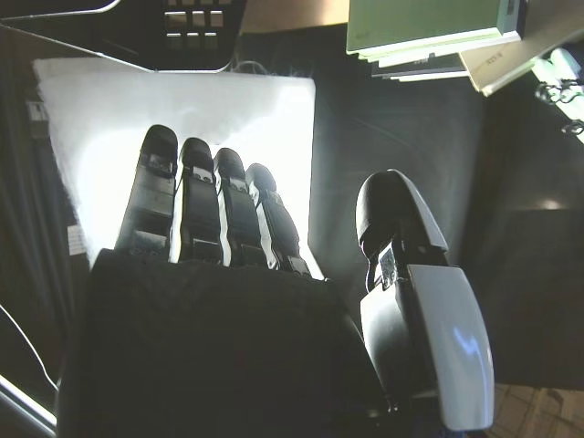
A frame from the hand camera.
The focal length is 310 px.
How far is the surface at (77, 96) located from the surface at (354, 65), in cm?
=> 67.0 cm
How far is the surface at (68, 142) located from the surface at (156, 99), in cm?
=> 13.8 cm
How far is the surface at (349, 113) located from the surface at (500, 57), in cm?
=> 60.8 cm
